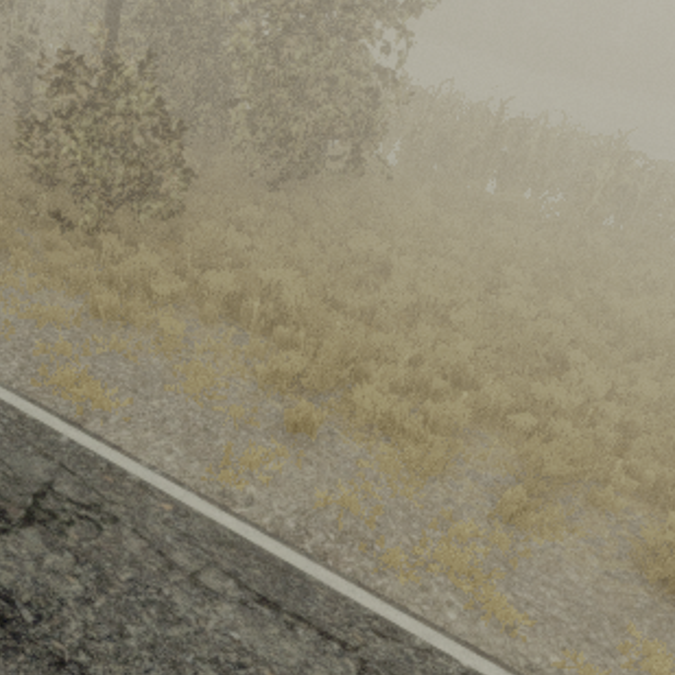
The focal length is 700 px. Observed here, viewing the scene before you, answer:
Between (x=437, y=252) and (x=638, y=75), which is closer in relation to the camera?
(x=437, y=252)

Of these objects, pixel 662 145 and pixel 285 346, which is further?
pixel 662 145

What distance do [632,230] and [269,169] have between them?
7.62m

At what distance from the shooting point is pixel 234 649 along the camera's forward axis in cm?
466

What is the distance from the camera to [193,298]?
1014 cm

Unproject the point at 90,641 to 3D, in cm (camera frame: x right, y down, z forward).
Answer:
(-168, 208, 433)

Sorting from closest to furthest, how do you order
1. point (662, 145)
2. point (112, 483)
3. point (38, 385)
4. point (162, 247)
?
point (112, 483) → point (38, 385) → point (162, 247) → point (662, 145)

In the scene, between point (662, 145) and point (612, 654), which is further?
point (662, 145)

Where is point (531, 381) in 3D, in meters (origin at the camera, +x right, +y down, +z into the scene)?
(2.41, 0.64, 9.66)

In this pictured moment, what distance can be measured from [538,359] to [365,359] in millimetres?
2426

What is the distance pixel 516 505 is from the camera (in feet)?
23.4

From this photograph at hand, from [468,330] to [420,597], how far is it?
549cm

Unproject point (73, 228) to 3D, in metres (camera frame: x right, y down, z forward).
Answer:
(-4.18, -1.70, 10.85)

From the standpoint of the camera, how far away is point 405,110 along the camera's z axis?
783 inches

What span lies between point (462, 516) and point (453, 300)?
4875 mm

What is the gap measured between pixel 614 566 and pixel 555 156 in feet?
45.7

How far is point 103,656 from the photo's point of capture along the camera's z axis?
4.26 metres

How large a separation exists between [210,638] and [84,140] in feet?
24.5

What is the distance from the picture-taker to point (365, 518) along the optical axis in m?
6.57

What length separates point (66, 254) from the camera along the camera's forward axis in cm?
994

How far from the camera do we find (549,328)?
11026 millimetres

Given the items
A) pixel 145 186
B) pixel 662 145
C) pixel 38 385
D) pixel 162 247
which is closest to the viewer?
pixel 38 385
